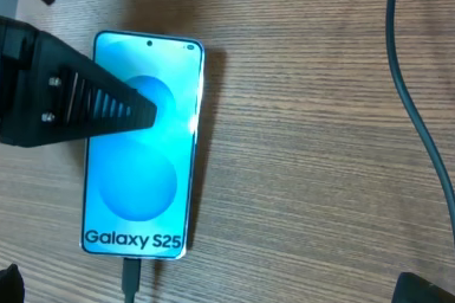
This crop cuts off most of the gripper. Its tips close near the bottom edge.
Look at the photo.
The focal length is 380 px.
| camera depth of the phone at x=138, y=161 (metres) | 0.251 |
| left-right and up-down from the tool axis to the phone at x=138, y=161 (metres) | 0.046 left, 0.040 down |
